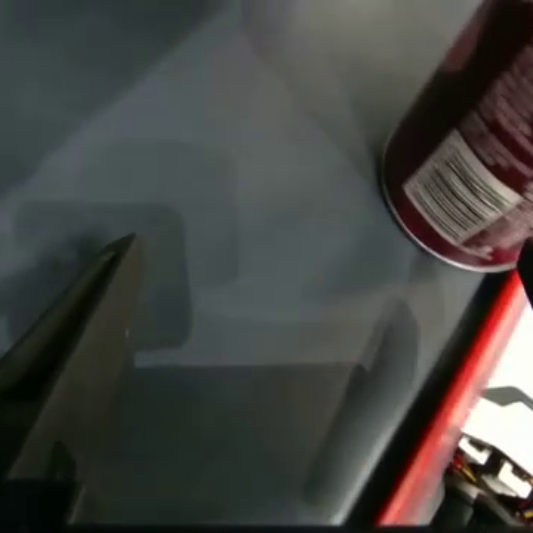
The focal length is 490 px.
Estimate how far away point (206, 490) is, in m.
0.13
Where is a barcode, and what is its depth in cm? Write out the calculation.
Position in the image: (462, 199)
Endpoints: (427, 162), (487, 223)
Size in the image = sqrt((487 - 427)^2 + (223 - 162)^2) = 86 px
Real size ≈ 2.4 cm
Depth = focal length * real size / size in the image = 490 * 2.4 / 86 = 13.7 cm
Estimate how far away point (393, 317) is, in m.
0.15
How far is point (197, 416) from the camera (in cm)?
13.2
